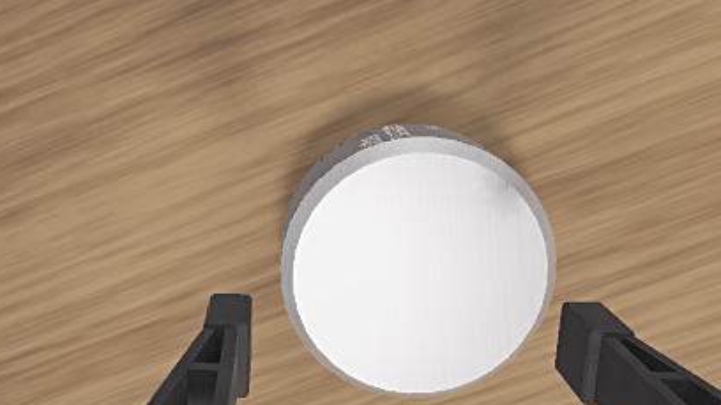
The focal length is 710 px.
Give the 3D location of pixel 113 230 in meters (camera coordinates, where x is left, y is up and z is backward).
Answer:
(0.086, -0.010, -0.244)

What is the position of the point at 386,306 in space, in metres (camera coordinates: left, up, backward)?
(-0.008, -0.032, -0.222)

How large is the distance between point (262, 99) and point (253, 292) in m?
0.07

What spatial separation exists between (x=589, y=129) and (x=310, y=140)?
0.310 ft

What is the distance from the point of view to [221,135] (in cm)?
23.9

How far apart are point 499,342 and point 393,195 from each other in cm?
5.8

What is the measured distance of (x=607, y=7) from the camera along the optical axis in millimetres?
240

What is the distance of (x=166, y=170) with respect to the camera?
241 mm

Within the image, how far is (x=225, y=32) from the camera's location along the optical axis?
231 mm

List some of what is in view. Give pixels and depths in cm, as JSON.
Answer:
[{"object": "can", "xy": [416, 260], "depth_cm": 21.9}]

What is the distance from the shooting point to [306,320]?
0.726ft

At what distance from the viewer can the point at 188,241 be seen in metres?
0.25

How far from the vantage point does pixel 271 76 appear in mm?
236

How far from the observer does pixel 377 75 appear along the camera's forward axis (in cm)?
23.9
